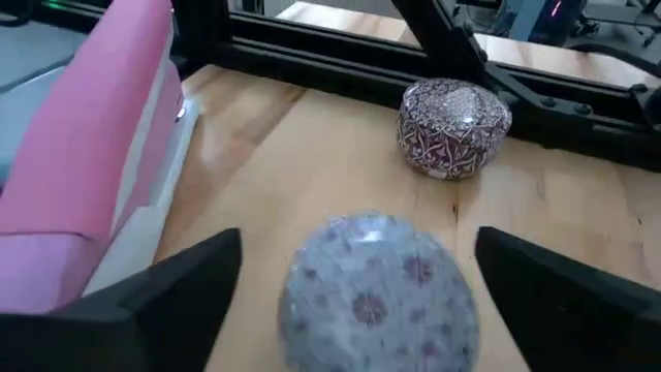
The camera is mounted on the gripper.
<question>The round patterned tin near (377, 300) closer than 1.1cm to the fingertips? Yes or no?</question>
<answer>no</answer>
